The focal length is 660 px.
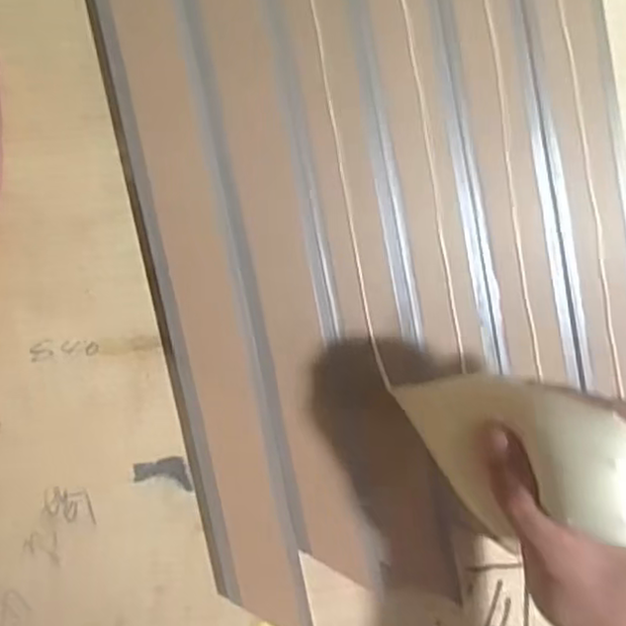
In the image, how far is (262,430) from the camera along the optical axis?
0.381 m

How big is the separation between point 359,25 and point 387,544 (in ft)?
0.964

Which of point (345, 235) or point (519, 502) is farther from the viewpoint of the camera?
point (345, 235)

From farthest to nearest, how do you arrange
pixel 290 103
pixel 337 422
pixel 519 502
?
pixel 337 422 → pixel 290 103 → pixel 519 502

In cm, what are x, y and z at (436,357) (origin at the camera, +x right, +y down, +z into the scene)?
(6.8, 2.3, 39.2)

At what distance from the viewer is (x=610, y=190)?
39.3cm

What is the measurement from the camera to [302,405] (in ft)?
1.252

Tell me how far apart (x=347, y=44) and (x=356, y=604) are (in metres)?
0.326

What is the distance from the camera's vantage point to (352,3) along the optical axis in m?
0.340

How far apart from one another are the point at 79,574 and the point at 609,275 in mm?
350

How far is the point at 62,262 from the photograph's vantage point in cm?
34.9

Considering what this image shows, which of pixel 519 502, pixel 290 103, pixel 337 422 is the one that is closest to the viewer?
pixel 519 502

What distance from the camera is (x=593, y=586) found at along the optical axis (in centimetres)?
30.8

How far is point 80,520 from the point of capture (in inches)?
14.82

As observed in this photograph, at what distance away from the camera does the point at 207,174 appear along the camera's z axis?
1.131 feet

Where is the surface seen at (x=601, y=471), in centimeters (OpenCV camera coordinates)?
(10.9, 5.9, 28.1)

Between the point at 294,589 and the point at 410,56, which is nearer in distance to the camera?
the point at 410,56

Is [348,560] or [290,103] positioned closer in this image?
[290,103]

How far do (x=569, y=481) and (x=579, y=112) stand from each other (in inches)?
8.17

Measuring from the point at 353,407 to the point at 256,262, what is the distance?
10.0 cm

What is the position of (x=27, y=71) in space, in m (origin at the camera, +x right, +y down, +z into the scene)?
(-0.152, -0.128, 0.321)

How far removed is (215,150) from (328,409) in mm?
159

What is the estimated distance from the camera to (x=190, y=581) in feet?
1.314
